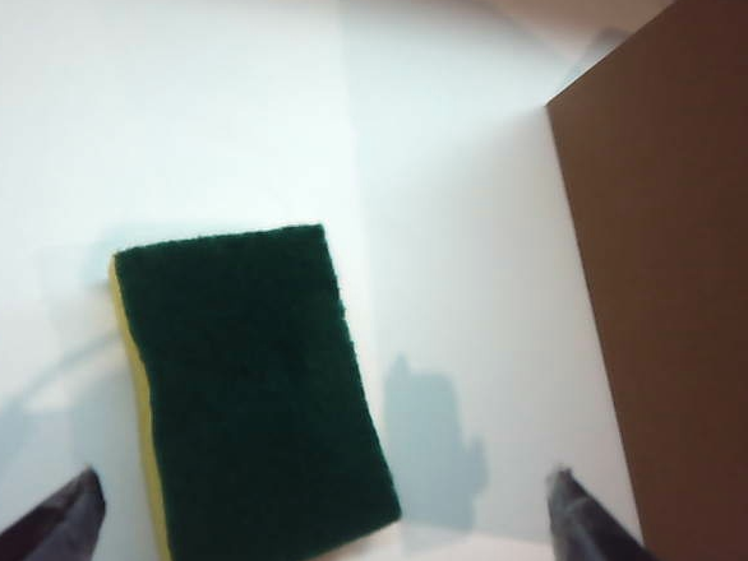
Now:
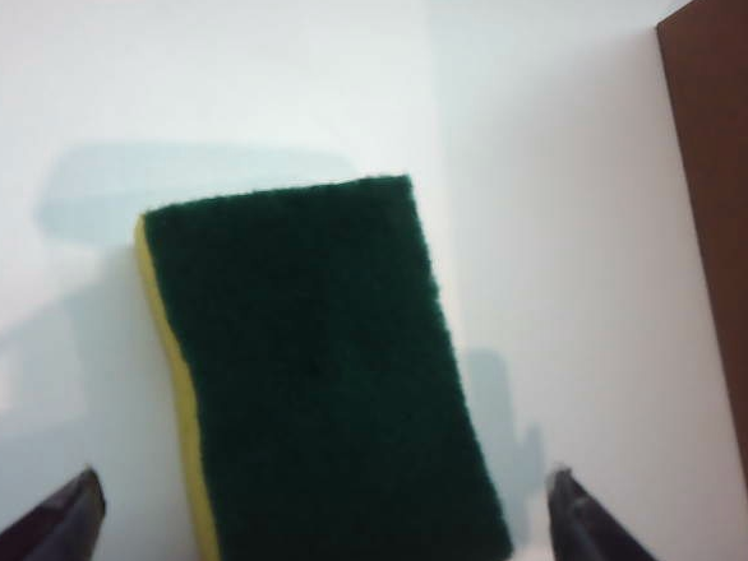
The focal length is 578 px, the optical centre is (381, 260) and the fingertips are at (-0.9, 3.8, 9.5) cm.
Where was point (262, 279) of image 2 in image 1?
[204, 302]
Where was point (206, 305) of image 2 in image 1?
[160, 321]
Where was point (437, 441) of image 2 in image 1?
[340, 427]
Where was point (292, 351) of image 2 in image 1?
[228, 357]
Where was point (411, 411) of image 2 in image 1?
[321, 403]
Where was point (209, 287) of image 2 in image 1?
[163, 308]
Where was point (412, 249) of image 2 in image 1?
[324, 279]
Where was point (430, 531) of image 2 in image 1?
[333, 497]
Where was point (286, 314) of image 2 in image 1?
[223, 328]
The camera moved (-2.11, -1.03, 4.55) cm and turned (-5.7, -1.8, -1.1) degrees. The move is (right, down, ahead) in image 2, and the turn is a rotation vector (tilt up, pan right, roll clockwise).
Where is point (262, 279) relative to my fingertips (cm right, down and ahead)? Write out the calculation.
Match in image 1: (204, 302)
Lens distortion: small
Without the rotation = (204, 302) rotated by (5.7, 1.8, 1.1) degrees = (224, 241)
Shift in x = 224 - 262 = -38 px
Pixels from centre = 224 - 381 = -157 px
Depth = (focal length · move right - pixels from centre · move ahead) / shift = (578 · (-2.11) - (-157) · 4.55) / (-38) = (-1219.58 - (-714.35)) / (-38) = -505.23 / (-38) = 13.3 cm
Right of the camera = (x - centre x) · depth / focal length = (262 - 381) · 13.3 / 578 = -2.7 cm
Down from the camera = (y - centre y) · depth / focal length = (279 - 260) · 13.3 / 578 = 0.4 cm
From the fingertips = (right, down, depth) - fingertips = (-2.7, 0.4, 13.3) - (-0.9, 3.8, 9.5) = (-1.8, -3.4, 3.8) cm
If I closed now, would that point be between the fingertips? no
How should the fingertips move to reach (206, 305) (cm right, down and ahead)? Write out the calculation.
Match in image 1: (160, 321)
Lens distortion: small
Without the rotation = (160, 321) rotated by (5.7, 1.8, 1.1) degrees = (181, 259)
Shift in y = 259 - 305 = -46 px
Pixels from centre = 259 - 260 = -1 px
Depth = (focal length · move down - pixels from centre · move ahead) / shift = (578 · (-1.03) - (-1) · 4.55) / (-46) = (-595.34 - (-4.55)) / (-46) = -590.79 / (-46) = 12.8 cm
Right of the camera = (x - centre x) · depth / focal length = (206 - 381) · 12.8 / 578 = -3.9 cm
Down from the camera = (y - centre y) · depth / focal length = (305 - 260) · 12.8 / 578 = 1.0 cm
From the fingertips = (right, down, depth) - fingertips = (-3.9, 1.0, 12.8) - (-0.9, 3.8, 9.5) = (-3.0, -2.8, 3.3) cm
If I closed now, would that point be between the fingertips? no
